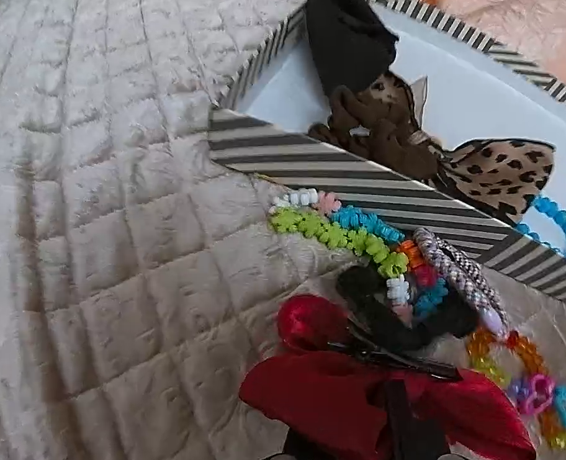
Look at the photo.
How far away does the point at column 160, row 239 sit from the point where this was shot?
About 162mm.
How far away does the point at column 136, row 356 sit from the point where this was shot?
About 132mm.
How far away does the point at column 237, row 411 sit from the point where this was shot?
About 125mm.
